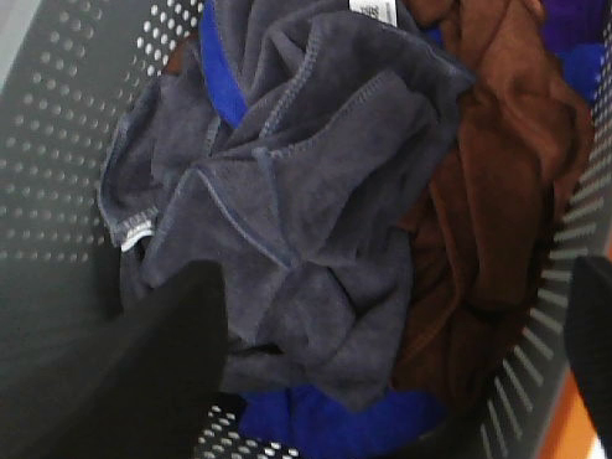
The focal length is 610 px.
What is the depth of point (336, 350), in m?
0.301
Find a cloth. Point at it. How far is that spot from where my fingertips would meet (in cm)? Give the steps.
Where the fingertips would meet: pixel (393, 302), depth ~ 12.1 cm
Cloth: pixel (301, 192), depth ~ 27.5 cm
Forward = object depth - fingertip depth = 27.5 - 12.1 = 15.4 cm
Right of the fingertips ~ -4.2 cm
Down from the fingertips ~ -0.9 cm
Straight-line distance = sqrt(forward**2 + right**2 + down**2) = sqrt(15.4**2 + (-4.2)**2 + (-0.9)**2) = 16.0 cm
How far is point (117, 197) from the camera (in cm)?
34.7
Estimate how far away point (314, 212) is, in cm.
28.2
